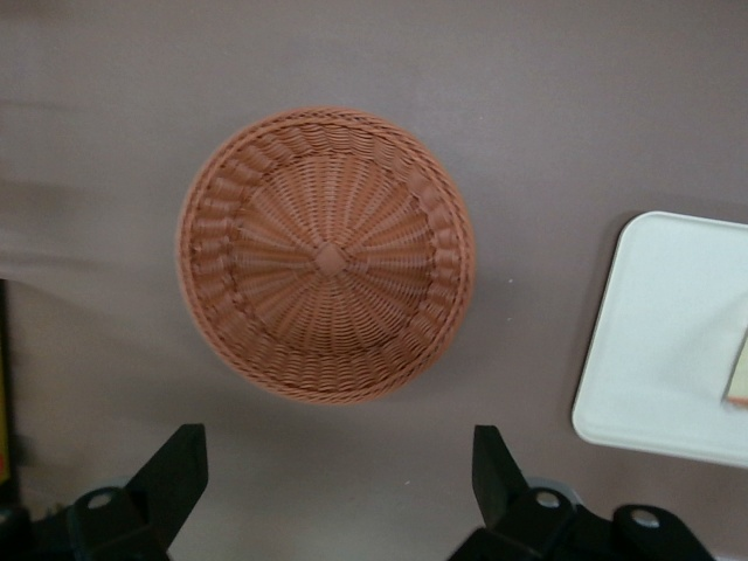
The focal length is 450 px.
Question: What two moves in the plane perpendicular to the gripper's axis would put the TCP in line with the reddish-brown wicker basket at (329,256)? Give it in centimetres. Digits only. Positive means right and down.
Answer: [-3.7, -3.1]

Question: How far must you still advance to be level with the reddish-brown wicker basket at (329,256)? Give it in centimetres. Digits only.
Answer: 32.6

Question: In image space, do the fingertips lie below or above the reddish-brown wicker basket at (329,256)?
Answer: below

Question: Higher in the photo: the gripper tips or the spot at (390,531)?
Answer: the gripper tips

